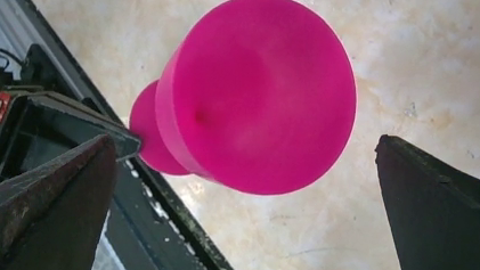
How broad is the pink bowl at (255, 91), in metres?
about 0.081m
